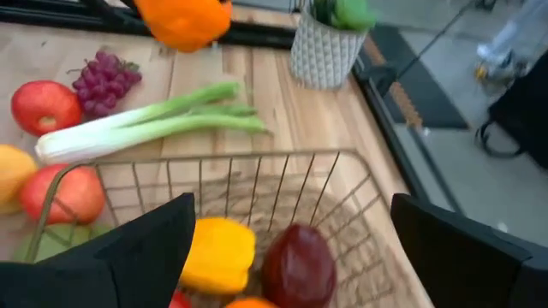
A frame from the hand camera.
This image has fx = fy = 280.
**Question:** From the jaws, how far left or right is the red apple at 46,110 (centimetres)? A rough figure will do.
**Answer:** My estimate is 29cm left.

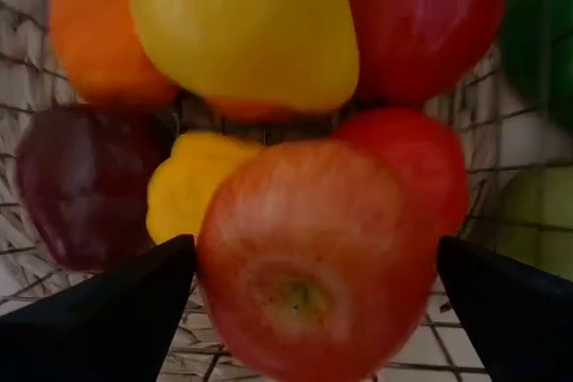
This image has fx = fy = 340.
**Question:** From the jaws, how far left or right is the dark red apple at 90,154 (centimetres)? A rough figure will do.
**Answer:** My estimate is 10cm left.

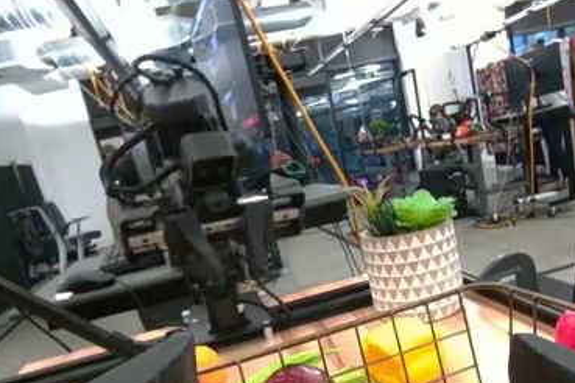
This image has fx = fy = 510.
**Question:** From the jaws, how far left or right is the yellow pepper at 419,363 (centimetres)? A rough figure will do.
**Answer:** My estimate is 9cm right.

